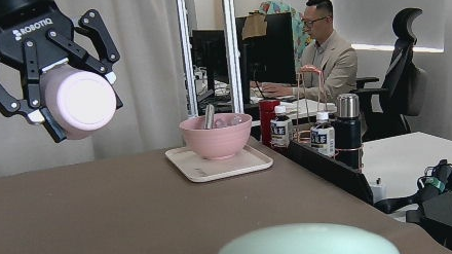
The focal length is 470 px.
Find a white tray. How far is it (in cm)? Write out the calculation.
Location: (199, 169)
Opposite edges: (175, 165), (272, 162)
Apparent size = √((272 − 175)² + (165 − 162)²) = 97 px
Actual size ≈ 26.1 cm
Depth = focal length × actual size ÷ apparent size = 470 × 26.1 ÷ 97 = 126.5 cm
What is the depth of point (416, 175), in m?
1.318
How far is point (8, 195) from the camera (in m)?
1.133
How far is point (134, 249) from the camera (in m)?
0.810
